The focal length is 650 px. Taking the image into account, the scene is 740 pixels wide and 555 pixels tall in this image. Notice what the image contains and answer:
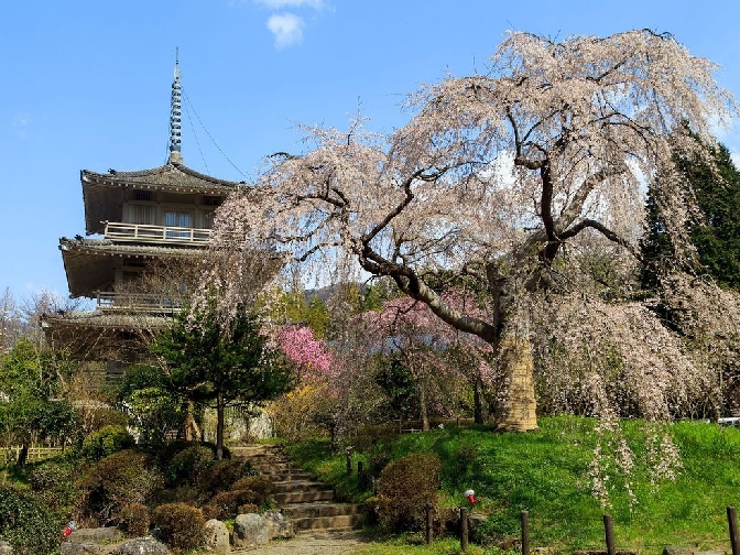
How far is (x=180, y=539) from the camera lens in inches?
394

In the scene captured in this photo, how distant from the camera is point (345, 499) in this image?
13463 mm

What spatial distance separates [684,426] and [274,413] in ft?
44.5

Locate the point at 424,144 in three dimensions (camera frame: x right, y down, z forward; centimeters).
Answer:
(85, -206, 1005)

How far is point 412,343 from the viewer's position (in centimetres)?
1511

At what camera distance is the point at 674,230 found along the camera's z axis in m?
9.71

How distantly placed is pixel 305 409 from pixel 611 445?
1225cm

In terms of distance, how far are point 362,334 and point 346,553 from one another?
520cm

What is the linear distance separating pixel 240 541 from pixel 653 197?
28.5ft

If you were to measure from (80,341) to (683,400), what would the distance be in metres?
18.7

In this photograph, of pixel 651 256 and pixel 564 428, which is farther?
pixel 651 256

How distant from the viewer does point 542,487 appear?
933cm

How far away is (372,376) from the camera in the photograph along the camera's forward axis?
16.6m

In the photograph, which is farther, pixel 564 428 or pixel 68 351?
pixel 68 351

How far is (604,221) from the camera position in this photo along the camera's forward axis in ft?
34.6

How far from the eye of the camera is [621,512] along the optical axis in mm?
8562

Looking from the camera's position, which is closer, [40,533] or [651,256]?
[40,533]

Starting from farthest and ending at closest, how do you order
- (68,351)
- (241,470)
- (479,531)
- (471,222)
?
(68,351) → (241,470) → (471,222) → (479,531)

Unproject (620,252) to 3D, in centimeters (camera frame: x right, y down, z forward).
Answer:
(465, -46, 1201)

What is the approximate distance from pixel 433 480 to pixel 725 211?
1883cm

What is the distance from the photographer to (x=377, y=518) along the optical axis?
11.3 m

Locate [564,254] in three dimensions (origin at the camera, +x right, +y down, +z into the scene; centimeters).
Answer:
(356, -41, 1185)

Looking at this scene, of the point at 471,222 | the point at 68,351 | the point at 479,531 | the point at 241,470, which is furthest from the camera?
the point at 68,351
